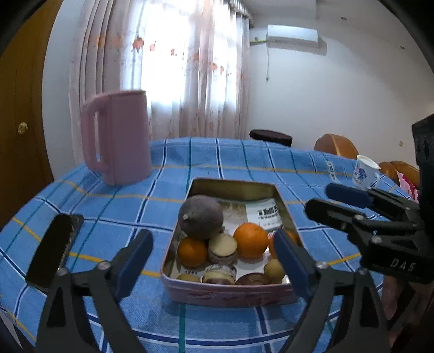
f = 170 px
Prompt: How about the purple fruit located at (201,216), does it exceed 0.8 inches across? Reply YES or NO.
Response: YES

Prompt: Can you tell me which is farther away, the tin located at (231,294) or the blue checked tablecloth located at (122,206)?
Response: The more distant is the blue checked tablecloth.

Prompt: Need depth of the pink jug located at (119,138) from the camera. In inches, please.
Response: That's 12.0 inches.

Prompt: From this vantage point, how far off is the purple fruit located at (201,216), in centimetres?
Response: About 16.5 centimetres from the camera.

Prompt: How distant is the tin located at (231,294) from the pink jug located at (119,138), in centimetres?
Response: 34.2 centimetres

